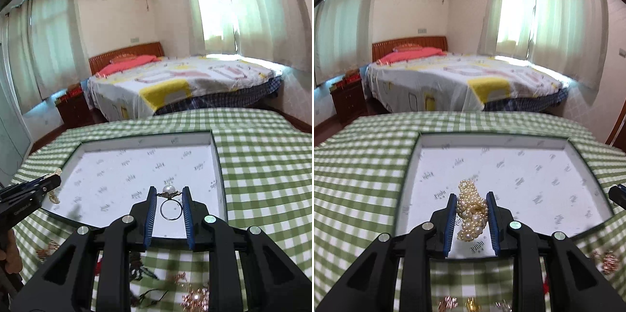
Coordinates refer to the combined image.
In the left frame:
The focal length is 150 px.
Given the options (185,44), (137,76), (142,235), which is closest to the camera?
(142,235)

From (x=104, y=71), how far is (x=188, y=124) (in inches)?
76.33

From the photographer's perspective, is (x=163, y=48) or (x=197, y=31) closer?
(x=197, y=31)

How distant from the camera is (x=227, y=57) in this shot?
126.7 cm

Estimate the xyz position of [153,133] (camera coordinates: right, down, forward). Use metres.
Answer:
(-0.005, -0.048, 0.312)

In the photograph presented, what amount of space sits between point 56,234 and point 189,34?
2.338 metres

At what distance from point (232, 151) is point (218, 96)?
1.670 ft

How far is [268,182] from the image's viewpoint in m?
0.192

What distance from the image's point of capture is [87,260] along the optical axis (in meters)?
0.050

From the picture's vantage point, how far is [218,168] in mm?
205

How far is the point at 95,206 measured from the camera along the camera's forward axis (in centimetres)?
23.5

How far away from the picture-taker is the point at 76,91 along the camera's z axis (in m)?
1.781

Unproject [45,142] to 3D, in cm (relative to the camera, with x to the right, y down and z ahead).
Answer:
(-183.5, -20.3, 193.4)

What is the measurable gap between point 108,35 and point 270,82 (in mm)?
2467

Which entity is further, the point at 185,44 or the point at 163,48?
the point at 163,48

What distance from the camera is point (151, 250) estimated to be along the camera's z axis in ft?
0.536

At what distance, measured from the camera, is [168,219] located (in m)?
0.192
